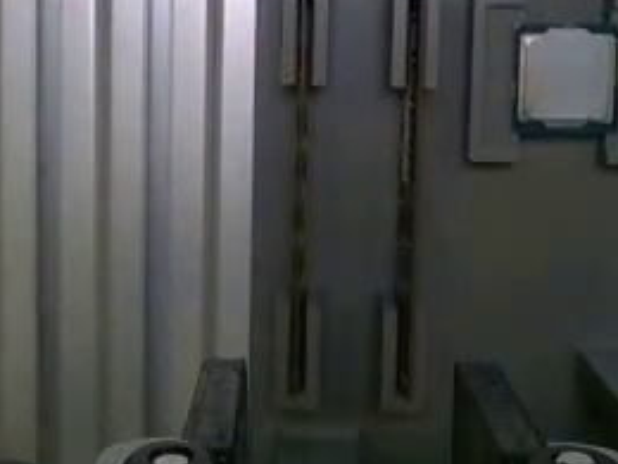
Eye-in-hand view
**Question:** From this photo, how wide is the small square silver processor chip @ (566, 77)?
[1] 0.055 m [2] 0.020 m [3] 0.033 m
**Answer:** 3

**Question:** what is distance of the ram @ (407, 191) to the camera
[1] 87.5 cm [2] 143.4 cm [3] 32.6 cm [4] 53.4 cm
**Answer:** 3

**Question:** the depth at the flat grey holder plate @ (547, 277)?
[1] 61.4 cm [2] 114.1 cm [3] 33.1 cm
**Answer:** 3

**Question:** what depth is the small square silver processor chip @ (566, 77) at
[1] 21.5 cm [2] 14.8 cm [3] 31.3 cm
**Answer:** 3

